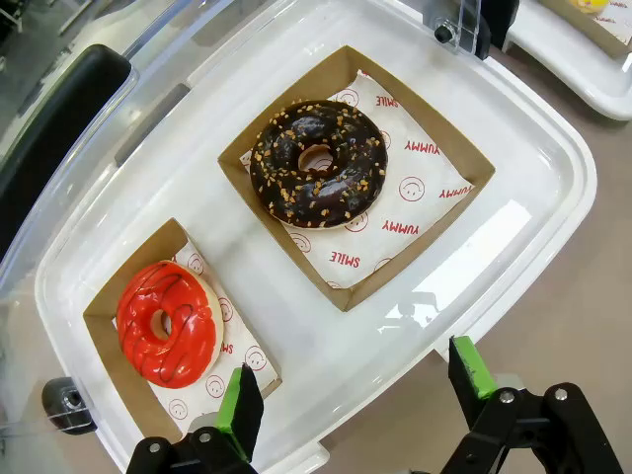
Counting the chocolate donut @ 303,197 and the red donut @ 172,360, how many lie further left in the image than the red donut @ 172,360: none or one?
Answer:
None.
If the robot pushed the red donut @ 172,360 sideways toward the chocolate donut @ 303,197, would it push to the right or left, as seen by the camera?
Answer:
Right.
